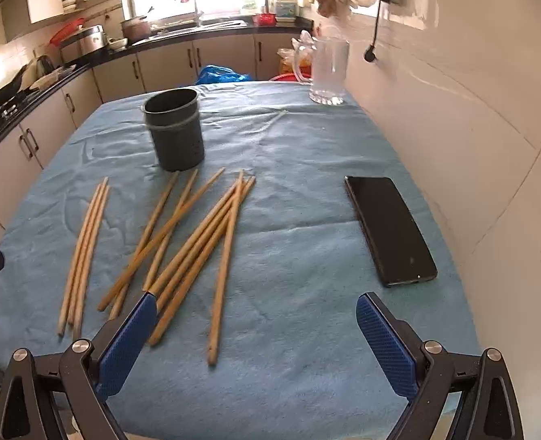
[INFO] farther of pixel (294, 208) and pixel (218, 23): Pixel (218, 23)
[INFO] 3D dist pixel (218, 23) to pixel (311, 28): 69.1 cm
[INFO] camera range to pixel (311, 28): 111.2 cm
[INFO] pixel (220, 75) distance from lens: 83.5 cm
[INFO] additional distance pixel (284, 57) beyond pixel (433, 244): 83.7 cm
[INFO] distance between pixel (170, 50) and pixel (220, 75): 67.1 cm
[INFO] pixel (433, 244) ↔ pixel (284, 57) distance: 121.5 cm
